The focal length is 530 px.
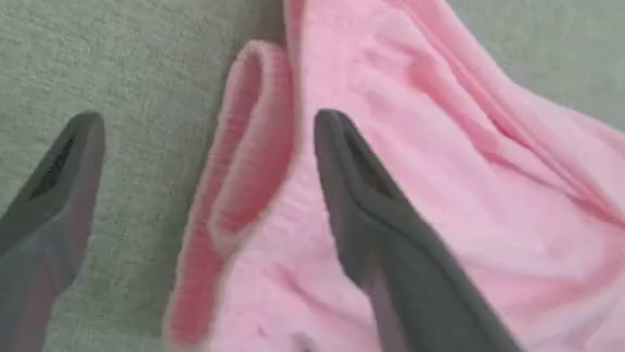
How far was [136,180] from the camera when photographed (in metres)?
0.153

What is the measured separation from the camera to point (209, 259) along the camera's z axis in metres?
0.165

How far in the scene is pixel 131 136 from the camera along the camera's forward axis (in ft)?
0.495

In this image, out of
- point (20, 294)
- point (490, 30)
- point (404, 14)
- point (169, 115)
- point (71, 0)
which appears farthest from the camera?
point (490, 30)

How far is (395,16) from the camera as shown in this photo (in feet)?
0.683

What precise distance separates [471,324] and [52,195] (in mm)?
63

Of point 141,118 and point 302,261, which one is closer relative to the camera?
point 141,118

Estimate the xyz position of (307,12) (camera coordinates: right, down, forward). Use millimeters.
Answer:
(-1, -53, 173)

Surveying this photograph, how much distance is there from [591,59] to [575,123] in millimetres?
62

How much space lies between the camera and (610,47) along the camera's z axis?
1.157 ft

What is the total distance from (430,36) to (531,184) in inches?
3.62

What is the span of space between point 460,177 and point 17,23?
0.179 meters

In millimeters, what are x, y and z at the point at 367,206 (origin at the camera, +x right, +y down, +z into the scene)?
(8, 5, 90)

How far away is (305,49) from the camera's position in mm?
172

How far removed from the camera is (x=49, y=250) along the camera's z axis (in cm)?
7.7

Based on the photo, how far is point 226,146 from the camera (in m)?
0.169

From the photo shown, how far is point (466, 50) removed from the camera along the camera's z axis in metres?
0.235

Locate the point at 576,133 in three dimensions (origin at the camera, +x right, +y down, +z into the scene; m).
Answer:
(0.126, -0.023, 0.293)

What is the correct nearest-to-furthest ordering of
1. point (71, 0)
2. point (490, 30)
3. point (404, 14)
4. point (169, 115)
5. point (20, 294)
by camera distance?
point (20, 294)
point (71, 0)
point (169, 115)
point (404, 14)
point (490, 30)

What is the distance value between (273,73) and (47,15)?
7.2cm

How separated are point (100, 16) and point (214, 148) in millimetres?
54

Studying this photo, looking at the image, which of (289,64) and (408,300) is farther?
(289,64)
